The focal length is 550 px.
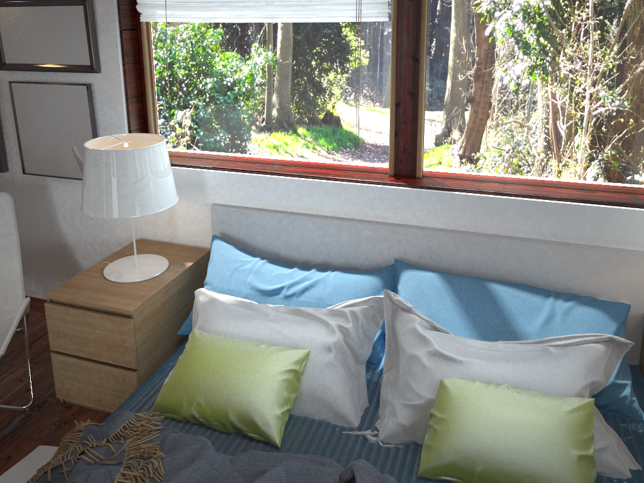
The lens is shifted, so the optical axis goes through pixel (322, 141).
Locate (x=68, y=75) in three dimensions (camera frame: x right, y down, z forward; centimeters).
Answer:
(-127, -33, 276)

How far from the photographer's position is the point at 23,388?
245 centimetres

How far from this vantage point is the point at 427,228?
7.52 feet

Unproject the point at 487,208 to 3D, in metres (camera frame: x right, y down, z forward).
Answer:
(0.67, 0.27, 2.22)

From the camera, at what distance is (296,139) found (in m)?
2.58

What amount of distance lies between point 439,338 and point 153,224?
158 centimetres

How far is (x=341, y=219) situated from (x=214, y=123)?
0.81 meters

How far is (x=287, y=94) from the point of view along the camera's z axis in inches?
100

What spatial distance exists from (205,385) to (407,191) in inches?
42.4

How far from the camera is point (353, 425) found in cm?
179

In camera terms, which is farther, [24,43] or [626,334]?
[24,43]

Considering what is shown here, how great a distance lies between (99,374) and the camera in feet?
7.32

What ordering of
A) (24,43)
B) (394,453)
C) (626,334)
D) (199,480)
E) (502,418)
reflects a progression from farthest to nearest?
(24,43), (626,334), (394,453), (502,418), (199,480)

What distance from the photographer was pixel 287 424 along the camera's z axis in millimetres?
1810

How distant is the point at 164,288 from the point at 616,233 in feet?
5.95

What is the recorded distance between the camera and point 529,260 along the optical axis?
2.17m

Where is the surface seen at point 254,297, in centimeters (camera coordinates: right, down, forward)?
(-28, 64, 224)

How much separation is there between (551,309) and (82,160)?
2275mm

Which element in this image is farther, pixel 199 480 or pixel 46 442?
pixel 46 442

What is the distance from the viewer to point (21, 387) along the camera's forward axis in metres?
2.46

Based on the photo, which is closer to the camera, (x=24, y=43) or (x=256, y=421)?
(x=256, y=421)

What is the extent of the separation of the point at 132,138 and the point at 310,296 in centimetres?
108

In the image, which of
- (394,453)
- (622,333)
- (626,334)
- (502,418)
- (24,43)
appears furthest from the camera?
(24,43)
